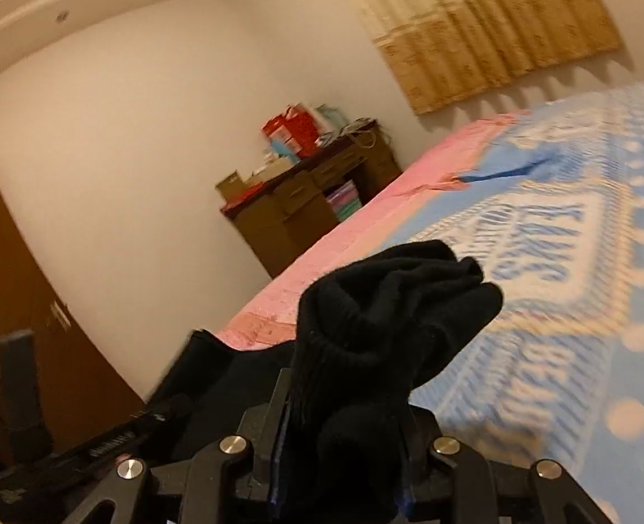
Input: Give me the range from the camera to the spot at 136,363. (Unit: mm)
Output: That's 1859 mm.
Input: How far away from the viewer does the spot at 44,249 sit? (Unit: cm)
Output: Around 160.5 cm.
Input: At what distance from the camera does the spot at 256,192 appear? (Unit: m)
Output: Roughly 1.916 m from the viewpoint.
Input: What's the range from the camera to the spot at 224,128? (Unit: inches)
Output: The camera is 91.6 in from the spot at 224,128.
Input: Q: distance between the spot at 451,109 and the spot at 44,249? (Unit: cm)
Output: The distance is about 273.3 cm.
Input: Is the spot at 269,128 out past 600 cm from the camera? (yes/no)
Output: No.
